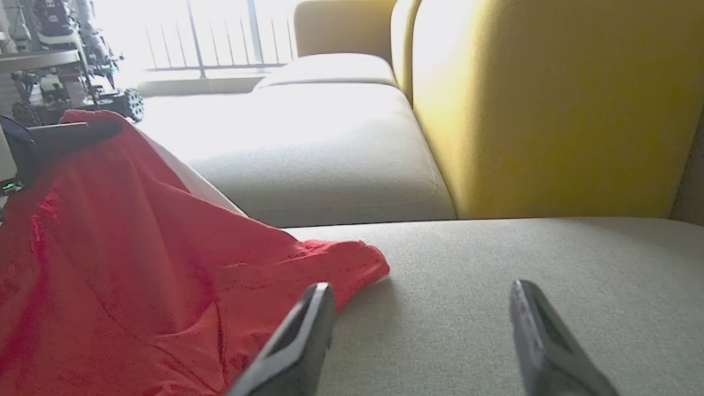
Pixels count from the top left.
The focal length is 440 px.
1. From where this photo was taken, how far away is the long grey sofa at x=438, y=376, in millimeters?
261
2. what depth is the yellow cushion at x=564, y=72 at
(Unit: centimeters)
49.6
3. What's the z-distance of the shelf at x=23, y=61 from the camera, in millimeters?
2094
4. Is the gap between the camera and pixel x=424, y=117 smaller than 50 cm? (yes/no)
No
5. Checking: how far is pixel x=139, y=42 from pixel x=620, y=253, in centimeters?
388.5
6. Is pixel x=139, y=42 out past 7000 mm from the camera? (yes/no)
No
